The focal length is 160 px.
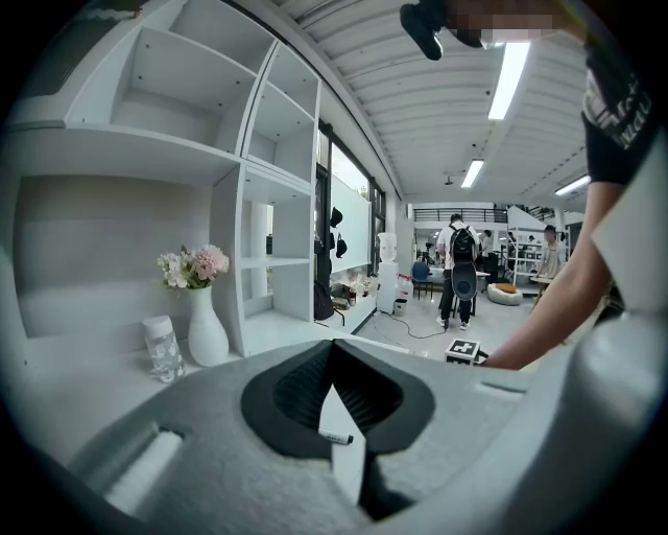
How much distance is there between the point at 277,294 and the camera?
2.225 feet

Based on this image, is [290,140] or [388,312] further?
[388,312]

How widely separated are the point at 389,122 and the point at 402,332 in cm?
298.0

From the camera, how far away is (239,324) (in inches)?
13.69

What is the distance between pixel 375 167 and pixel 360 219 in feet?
3.57

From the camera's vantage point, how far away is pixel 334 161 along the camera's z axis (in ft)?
6.33

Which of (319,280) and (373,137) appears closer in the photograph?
(319,280)

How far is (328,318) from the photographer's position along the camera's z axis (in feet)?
4.90

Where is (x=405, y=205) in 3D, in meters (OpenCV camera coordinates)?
(2.047, -1.620, 4.015)

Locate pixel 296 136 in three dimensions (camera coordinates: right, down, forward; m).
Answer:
(-0.151, -0.546, 0.560)

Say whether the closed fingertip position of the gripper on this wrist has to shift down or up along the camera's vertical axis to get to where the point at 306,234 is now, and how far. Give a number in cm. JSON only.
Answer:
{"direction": "up", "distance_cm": 15.8}

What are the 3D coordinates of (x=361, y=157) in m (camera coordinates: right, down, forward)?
(0.498, -1.788, 2.337)

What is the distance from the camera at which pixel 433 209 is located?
3846mm

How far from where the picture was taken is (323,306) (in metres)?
1.47

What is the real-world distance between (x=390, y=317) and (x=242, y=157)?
2.69 meters

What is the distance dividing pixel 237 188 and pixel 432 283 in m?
3.95

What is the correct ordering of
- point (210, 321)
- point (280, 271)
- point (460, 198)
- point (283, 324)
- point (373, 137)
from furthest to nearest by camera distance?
point (460, 198) → point (373, 137) → point (280, 271) → point (283, 324) → point (210, 321)

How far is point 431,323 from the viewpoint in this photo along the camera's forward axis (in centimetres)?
214.5

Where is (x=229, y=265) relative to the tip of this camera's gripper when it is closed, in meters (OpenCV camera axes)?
(-0.260, -0.047, 0.235)

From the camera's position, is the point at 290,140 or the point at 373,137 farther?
the point at 373,137

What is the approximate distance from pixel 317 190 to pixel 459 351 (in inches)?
69.47

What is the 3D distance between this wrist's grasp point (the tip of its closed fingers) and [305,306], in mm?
505

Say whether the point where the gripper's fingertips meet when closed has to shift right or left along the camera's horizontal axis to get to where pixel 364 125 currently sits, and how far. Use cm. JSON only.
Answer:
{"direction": "right", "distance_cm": 42.4}

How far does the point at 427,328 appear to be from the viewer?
200.2 cm

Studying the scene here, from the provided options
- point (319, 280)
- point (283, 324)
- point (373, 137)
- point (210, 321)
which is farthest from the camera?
point (373, 137)

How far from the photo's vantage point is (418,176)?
3.19 metres

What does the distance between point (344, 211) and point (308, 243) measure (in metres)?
1.78
